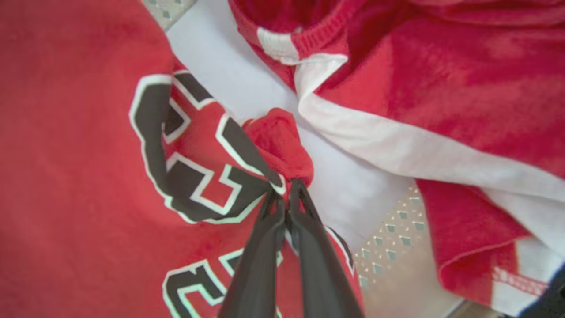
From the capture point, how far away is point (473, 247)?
0.273 feet

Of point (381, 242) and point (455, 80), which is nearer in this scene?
point (455, 80)

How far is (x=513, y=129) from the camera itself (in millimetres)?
85

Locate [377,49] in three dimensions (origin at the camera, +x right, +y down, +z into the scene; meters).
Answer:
(0.050, -0.064, 0.113)

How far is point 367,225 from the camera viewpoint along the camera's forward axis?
15.3 centimetres

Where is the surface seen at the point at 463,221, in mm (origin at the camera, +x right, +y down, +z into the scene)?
(81, 24, 94)

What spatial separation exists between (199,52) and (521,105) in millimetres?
181

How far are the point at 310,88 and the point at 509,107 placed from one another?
0.301 feet

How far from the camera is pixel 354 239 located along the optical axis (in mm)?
154

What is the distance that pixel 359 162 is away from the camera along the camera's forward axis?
14.9cm

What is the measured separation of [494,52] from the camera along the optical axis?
8.7 centimetres

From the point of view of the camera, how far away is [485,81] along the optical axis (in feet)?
0.30

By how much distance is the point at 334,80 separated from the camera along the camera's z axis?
0.13m

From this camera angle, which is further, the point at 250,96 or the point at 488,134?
the point at 250,96

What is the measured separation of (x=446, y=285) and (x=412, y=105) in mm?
88

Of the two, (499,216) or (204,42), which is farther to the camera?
(204,42)

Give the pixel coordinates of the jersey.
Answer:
(88, 199)

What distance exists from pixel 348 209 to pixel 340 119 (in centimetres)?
6.5
